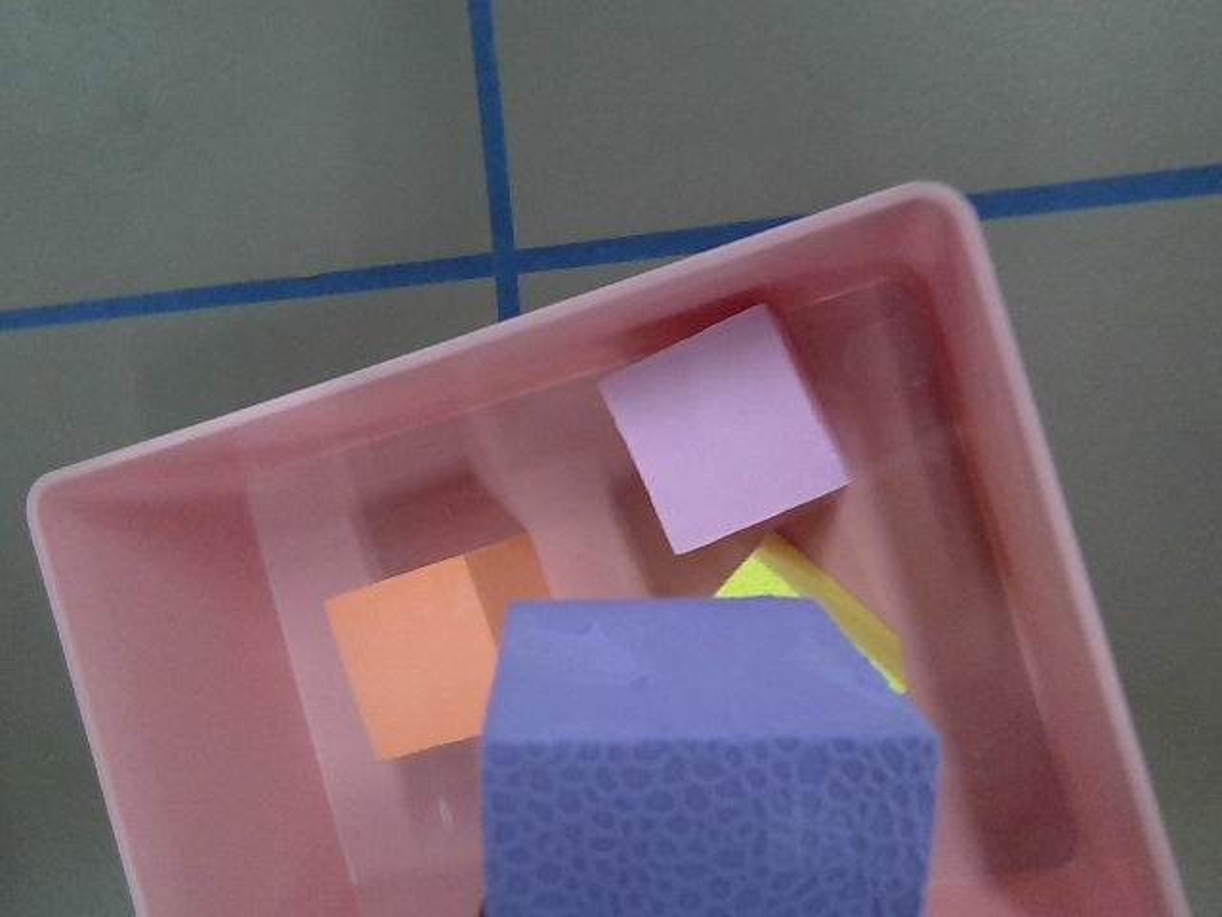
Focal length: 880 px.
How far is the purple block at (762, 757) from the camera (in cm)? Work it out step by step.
Actual span ~ 4.8 cm
Edges: (484, 757), (936, 757)
Span in pixels = 936 - 484 = 452 px
Distance = focal length * actual span / span in pixels = 880 * 4.8 / 452 = 9.3 cm
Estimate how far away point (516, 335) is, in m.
0.259
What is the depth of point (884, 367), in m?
0.320
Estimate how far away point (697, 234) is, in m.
0.340
